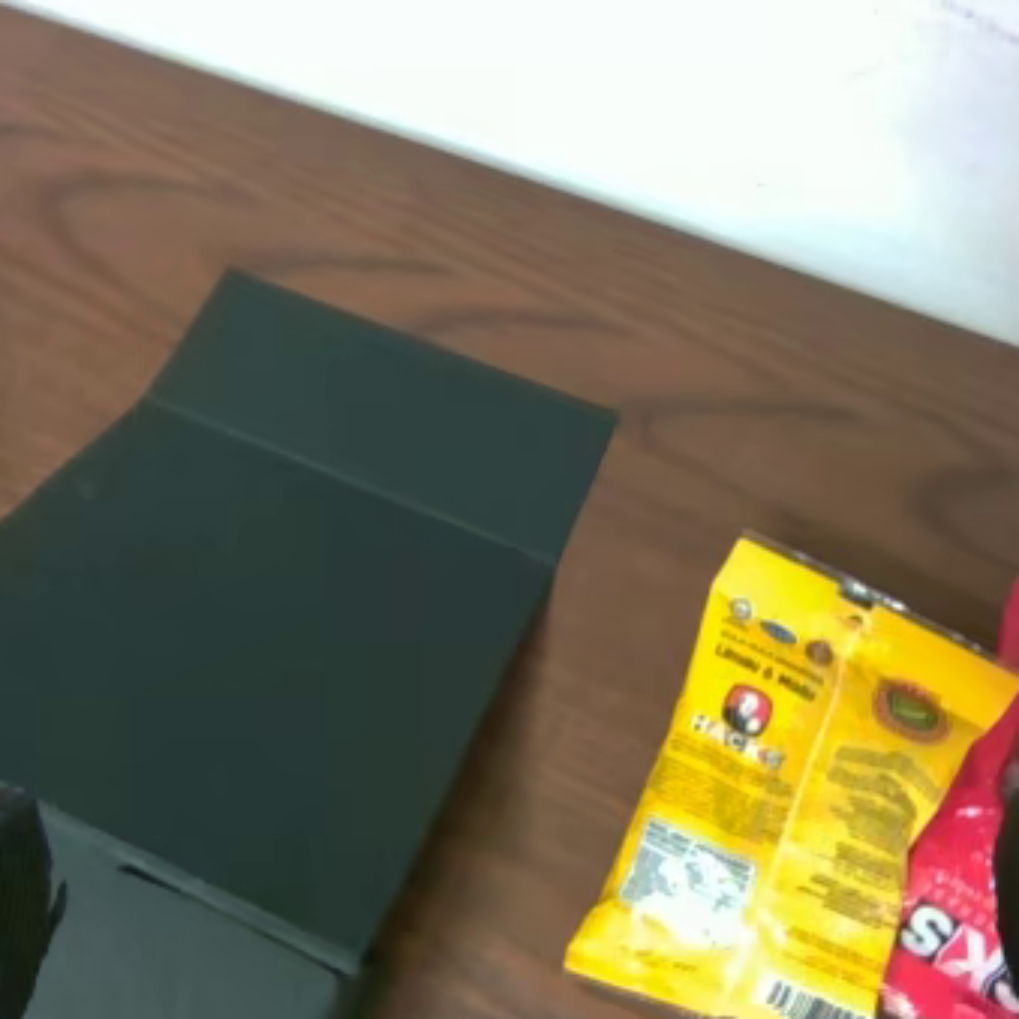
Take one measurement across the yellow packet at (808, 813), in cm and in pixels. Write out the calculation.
True span ≈ 8.9 cm
Edge pixels: (661, 754), (907, 853)
Span in pixels = sqrt((907 - 661)^2 + (853 - 754)^2) = 265 px
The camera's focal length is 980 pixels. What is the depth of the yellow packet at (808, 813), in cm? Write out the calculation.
Distance = focal length * true span / span in pixels = 980 * 8.9 / 265 = 32.9 cm
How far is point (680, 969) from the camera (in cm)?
33.5
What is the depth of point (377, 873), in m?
0.30
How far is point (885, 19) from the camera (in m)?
0.37
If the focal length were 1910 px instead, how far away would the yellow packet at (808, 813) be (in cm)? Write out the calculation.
Distance = focal length * true span / span in pixels = 1910 * 8.9 / 265 = 64.1 cm
